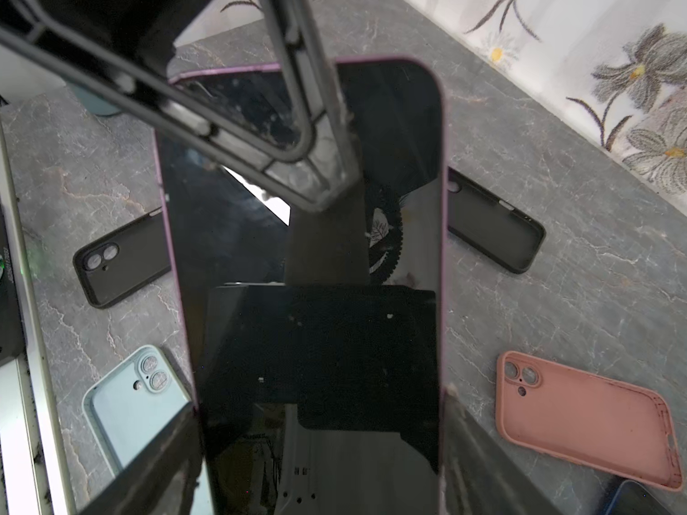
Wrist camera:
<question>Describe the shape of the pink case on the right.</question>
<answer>Rectangular with rounded corners</answer>
<question>If you measured from the camera, would the pink case at <587, 420> or the phone at <319, 334> be closer?</question>
<answer>The phone.</answer>
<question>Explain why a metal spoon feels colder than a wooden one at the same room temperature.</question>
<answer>Metal conducts heat away from your hand faster than wood does, so it feels colder.</answer>
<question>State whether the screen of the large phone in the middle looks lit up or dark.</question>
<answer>Dark, with reflections on it</answer>
<question>In three-dimensional space, how far apart are the spot at <678, 438> and the spot at <656, 405>? Report lengths in millimetres.</question>
<answer>~26 mm.</answer>
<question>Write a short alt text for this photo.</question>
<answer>A phone with a dark screen is held above a grey marbled surface with several phone cases lying around it.</answer>
<question>the spot at <266, 238> vs the spot at <80, 155>, which is further away</question>
<answer>The spot at <80, 155>.</answer>
<question>What is the distance between the phone at <319, 334> and the pink case at <587, 420>, measured point to point? Report lengths in millimetres.</question>
<answer>~339 mm.</answer>
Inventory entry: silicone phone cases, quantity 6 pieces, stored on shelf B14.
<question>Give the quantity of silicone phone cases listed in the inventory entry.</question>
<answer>The entry lists 6 pieces.</answer>
